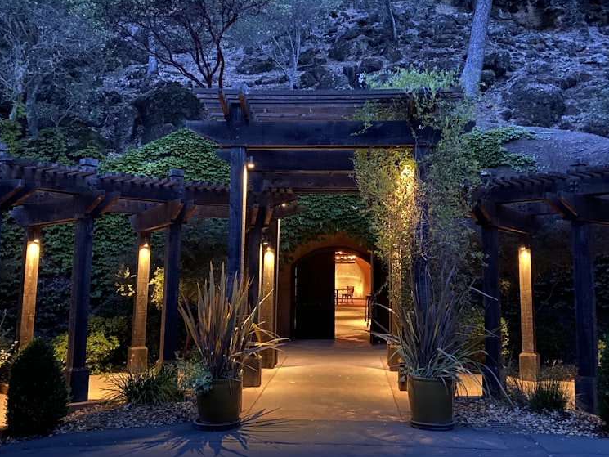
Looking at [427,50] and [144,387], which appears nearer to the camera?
[144,387]

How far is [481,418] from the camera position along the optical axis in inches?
207

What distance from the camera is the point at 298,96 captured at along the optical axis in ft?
17.5

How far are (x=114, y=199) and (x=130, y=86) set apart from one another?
1145 cm

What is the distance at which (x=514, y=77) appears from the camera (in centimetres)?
1608

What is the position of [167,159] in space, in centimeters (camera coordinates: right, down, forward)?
(-268, -137, 1132)

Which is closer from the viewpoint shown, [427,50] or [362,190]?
[362,190]

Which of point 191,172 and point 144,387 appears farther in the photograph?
point 191,172

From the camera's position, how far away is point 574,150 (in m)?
10.3

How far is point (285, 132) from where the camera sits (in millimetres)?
5705

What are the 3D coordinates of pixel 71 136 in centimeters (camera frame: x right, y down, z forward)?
(-505, -199, 1254)

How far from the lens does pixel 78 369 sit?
6428mm

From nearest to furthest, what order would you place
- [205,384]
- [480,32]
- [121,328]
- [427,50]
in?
1. [205,384]
2. [121,328]
3. [480,32]
4. [427,50]

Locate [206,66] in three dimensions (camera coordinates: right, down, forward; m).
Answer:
(-2.34, -3.86, 13.61)

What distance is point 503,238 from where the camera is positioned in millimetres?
10100

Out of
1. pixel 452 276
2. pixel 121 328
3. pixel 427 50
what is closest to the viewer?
pixel 452 276

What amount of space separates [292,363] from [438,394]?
4.17m

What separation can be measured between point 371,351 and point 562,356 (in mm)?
3151

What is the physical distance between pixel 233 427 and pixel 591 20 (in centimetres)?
1907

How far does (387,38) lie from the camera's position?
18.5m

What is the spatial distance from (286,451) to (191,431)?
102 cm

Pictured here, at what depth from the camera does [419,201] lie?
18.0 feet

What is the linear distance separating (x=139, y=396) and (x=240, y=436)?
1.56 meters
